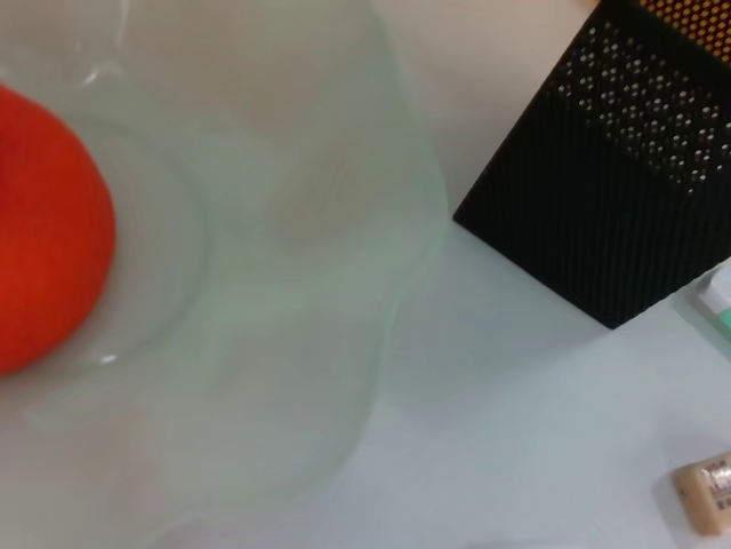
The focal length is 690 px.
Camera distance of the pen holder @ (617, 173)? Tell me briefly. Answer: Looks like 0.202 metres.
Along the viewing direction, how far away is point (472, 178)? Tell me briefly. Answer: 0.264 metres.
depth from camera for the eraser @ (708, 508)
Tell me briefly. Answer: 0.222 metres, roughly.
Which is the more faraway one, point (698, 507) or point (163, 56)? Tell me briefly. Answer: My answer is point (163, 56).
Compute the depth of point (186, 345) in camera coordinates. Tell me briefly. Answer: Looks like 0.219 metres.
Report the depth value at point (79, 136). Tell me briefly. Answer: 0.242 metres from the camera.
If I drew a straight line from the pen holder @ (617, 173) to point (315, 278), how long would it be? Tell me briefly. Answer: About 0.100 metres apart.
